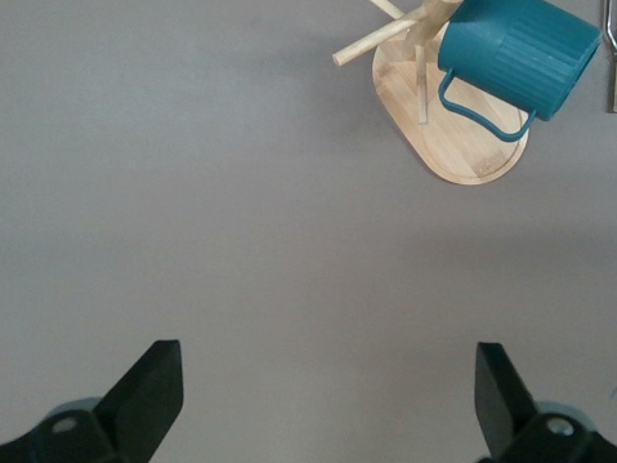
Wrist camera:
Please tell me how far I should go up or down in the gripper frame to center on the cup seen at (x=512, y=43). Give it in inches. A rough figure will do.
You'd move 6 in up.
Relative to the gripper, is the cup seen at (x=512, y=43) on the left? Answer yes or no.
no
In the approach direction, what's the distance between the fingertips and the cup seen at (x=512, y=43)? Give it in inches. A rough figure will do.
Roughly 8 in ahead of the tips.
